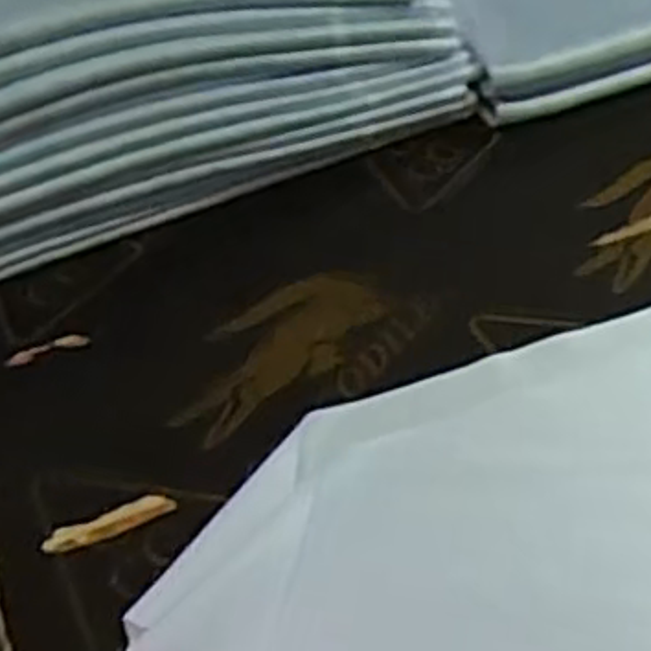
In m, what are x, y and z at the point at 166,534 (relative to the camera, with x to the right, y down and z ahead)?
(-0.061, 0.081, 0.421)

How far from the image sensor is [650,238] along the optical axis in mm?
502

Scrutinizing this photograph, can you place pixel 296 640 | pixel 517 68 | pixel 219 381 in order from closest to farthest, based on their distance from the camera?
pixel 296 640, pixel 219 381, pixel 517 68

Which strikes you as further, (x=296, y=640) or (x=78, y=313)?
(x=78, y=313)

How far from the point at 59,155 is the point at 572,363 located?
0.251m

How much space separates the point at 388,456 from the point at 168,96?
20.4 centimetres

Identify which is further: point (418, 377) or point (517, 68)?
point (517, 68)

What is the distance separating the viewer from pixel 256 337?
19.03 inches

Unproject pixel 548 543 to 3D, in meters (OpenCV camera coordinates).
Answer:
(0.085, 0.083, 0.395)

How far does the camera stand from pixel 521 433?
426 millimetres

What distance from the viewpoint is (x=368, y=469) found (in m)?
0.423

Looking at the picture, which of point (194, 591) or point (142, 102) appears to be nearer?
point (194, 591)

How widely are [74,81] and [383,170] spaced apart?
0.159 metres

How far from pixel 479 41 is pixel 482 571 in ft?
0.980

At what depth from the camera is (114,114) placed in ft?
1.651

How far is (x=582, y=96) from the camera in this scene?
1.886 ft

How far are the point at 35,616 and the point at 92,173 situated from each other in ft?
0.689

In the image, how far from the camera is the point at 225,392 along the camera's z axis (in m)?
0.466

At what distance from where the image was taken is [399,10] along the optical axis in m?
0.532

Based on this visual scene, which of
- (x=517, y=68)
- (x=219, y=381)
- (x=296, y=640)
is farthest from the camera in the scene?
(x=517, y=68)

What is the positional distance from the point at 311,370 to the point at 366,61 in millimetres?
168

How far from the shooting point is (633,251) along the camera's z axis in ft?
1.627

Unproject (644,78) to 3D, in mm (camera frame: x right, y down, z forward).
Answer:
(177, -137, 578)
